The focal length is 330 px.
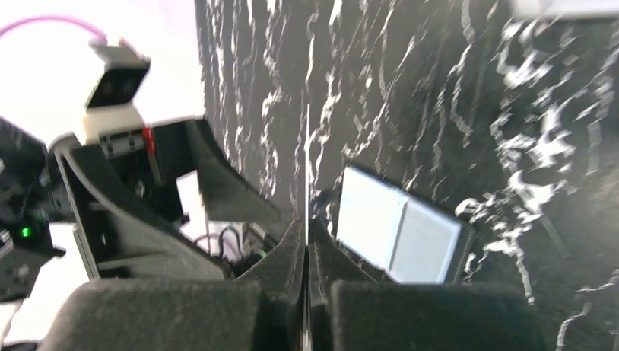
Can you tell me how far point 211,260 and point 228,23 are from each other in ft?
1.433

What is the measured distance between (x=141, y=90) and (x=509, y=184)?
62.5 centimetres

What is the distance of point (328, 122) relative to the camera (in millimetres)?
385

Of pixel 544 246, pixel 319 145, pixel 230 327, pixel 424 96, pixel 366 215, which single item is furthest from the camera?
pixel 319 145

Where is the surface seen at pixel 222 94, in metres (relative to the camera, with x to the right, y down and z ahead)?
(-0.158, -0.146, 0.601)

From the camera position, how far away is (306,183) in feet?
1.479

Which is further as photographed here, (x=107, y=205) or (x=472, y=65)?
(x=472, y=65)

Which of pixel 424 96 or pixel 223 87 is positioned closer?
pixel 424 96

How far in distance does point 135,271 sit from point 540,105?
0.288 meters

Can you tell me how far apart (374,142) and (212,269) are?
0.206 meters

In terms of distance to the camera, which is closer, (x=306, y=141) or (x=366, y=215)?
(x=366, y=215)

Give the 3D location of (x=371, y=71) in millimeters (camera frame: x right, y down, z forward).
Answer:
(60, -100, 319)

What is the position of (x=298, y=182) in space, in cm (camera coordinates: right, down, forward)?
(-1.6, 1.0, 46.7)

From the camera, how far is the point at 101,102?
0.759 feet

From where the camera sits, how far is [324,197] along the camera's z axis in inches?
16.80

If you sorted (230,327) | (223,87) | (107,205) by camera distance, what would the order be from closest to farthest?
(230,327), (107,205), (223,87)

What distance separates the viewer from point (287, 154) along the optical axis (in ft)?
1.549

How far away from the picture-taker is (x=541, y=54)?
0.207m

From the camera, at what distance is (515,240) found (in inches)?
9.64

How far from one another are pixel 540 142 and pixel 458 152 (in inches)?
2.32

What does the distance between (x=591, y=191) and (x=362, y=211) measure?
20.1 cm

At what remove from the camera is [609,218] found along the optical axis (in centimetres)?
19.8

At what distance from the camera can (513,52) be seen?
219 millimetres
